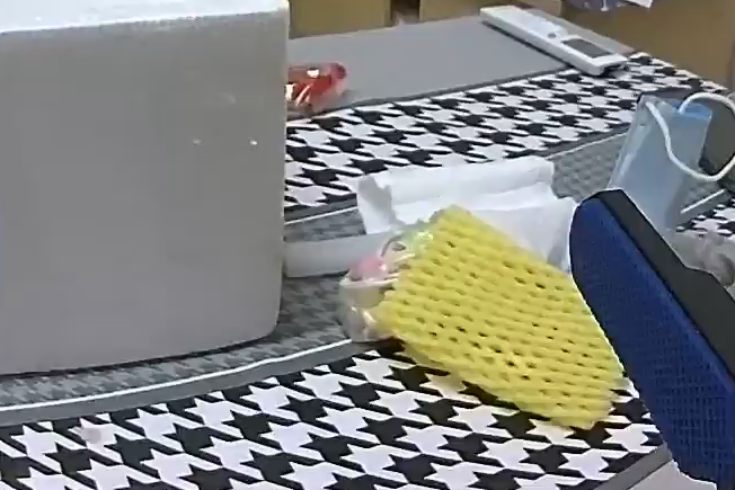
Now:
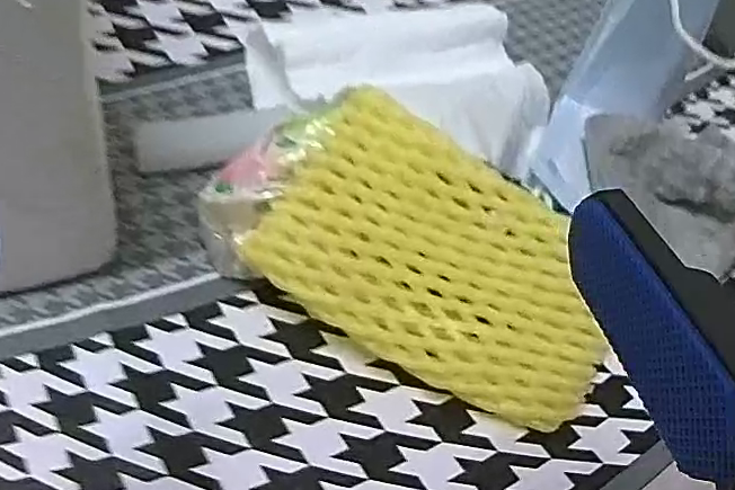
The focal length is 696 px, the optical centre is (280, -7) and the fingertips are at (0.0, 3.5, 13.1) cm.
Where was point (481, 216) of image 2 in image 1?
[534, 289]
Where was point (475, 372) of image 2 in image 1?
[533, 388]
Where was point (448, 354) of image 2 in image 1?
[514, 377]
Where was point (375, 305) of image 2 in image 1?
[464, 346]
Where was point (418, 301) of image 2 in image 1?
[493, 344]
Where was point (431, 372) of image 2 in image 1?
[503, 389]
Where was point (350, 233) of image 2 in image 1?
[445, 300]
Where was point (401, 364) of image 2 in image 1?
[483, 386]
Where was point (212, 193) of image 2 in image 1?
[348, 282]
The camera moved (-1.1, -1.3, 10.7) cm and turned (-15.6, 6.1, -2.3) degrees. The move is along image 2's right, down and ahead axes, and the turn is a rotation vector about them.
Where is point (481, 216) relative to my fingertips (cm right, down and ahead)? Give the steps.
In image 1: (534, 289)
Lens distortion: too large to triangulate
Depth ≈ 19.2 cm
Right of the camera ≈ 5.9 cm
Down from the camera ≈ 6.6 cm
From the fingertips = (right, down, depth) - fingertips = (5.9, 6.6, 19.2) - (0.0, 3.5, 13.1) = (5.9, 3.1, 6.1) cm
Would the fingertips close on that exact spot? no
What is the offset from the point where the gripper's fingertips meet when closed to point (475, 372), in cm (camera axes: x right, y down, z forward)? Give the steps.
In image 1: (533, 388)
Lens distortion: too large to triangulate
Depth ≈ 17.0 cm
Right of the camera ≈ 5.5 cm
Down from the camera ≈ 10.7 cm
From the fingertips = (right, down, depth) - fingertips = (5.5, 10.7, 17.0) - (0.0, 3.5, 13.1) = (5.5, 7.2, 3.9) cm
Would the fingertips close on that exact spot? no
